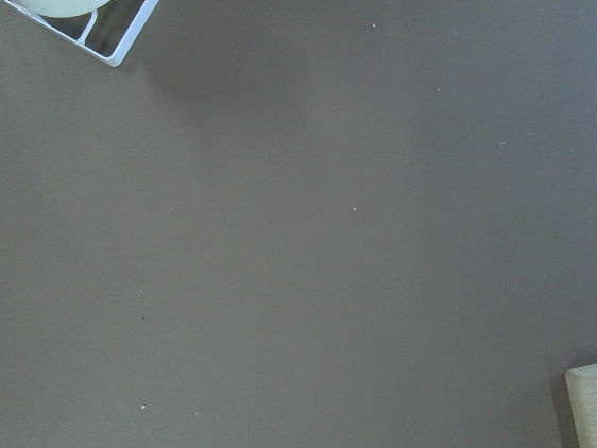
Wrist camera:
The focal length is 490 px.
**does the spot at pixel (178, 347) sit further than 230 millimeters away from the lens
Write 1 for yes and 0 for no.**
1

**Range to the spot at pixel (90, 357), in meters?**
0.35

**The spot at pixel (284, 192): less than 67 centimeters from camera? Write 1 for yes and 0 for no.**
1

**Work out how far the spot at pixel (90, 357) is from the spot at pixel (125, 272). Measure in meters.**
0.06

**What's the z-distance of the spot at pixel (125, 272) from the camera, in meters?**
0.35

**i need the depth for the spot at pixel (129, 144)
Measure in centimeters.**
36

